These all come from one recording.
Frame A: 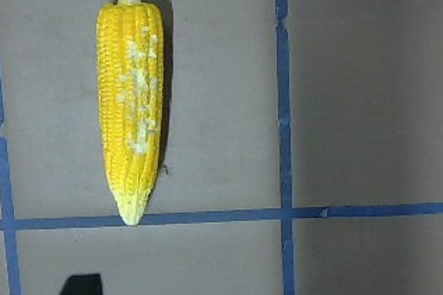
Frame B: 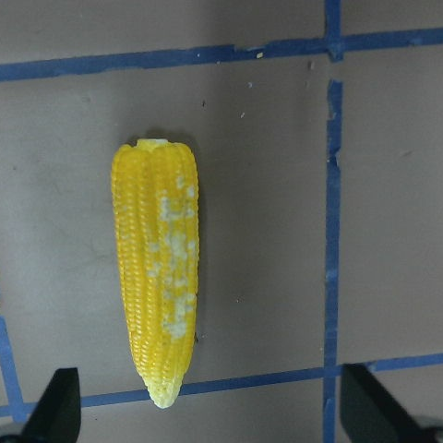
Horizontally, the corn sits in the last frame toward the left.
